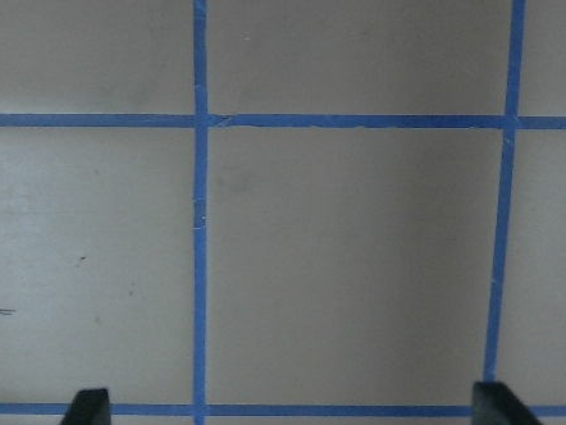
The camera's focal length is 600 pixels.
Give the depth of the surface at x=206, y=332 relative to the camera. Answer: Roughly 48.9 centimetres.
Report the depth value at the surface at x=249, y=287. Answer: The surface at x=249, y=287 sits about 48.4 centimetres away.
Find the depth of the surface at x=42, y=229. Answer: About 46.5 centimetres.
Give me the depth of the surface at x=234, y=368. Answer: 49.7 centimetres or so.
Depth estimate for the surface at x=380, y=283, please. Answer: 49.0 centimetres.
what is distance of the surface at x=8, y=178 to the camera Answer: Estimated at 45.5 centimetres.
